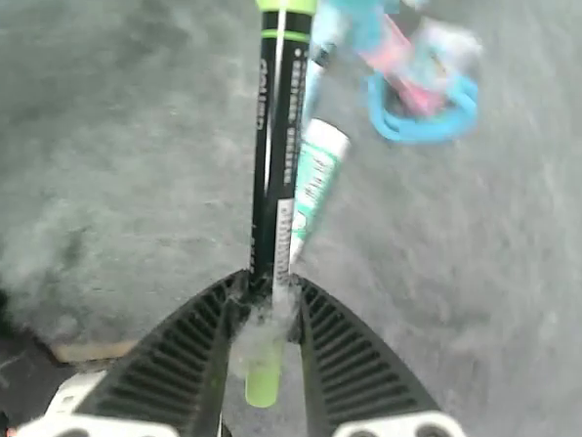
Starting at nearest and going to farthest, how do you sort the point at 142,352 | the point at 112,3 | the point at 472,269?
1. the point at 142,352
2. the point at 112,3
3. the point at 472,269

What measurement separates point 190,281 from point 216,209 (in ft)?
0.140

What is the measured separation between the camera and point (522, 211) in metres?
0.266

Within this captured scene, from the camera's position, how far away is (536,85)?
0.836ft

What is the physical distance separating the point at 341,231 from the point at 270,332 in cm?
13.9

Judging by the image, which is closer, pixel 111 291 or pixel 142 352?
pixel 142 352

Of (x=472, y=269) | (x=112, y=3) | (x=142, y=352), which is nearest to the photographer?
(x=142, y=352)

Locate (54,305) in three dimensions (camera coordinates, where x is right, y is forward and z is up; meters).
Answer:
(-0.128, 0.241, -0.047)

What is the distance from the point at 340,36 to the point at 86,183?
15.6 centimetres

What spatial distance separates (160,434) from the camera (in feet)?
0.247

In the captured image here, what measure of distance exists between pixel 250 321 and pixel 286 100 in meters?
0.059

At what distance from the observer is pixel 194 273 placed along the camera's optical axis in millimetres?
247

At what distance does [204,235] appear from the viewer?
245 mm

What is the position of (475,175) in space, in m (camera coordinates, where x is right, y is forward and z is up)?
(0.109, 0.259, 0.025)

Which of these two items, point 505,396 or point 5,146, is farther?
point 505,396

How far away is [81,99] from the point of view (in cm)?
22.9

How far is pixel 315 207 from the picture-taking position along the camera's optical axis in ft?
0.820

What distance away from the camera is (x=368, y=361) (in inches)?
3.81

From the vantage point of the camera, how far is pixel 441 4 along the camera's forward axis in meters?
0.242

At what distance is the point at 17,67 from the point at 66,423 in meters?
0.211

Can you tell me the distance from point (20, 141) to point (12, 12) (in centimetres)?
6.3

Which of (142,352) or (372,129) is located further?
(372,129)

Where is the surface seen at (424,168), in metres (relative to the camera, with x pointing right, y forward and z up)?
(0.078, 0.255, 0.029)
